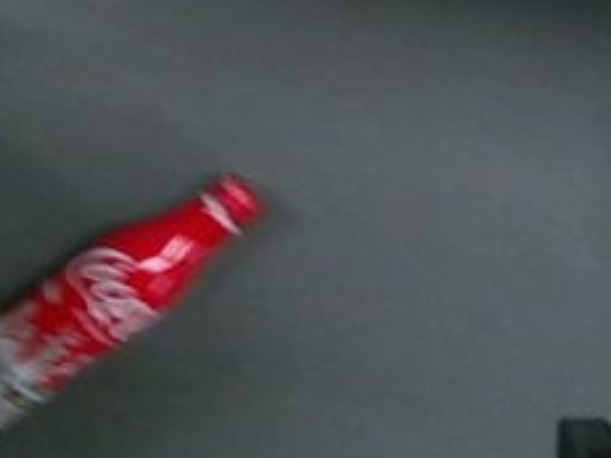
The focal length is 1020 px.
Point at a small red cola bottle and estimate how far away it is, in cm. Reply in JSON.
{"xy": [93, 303], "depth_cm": 54.8}
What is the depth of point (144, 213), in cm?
59.6
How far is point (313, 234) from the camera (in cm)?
59.9
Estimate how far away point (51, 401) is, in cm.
59.3
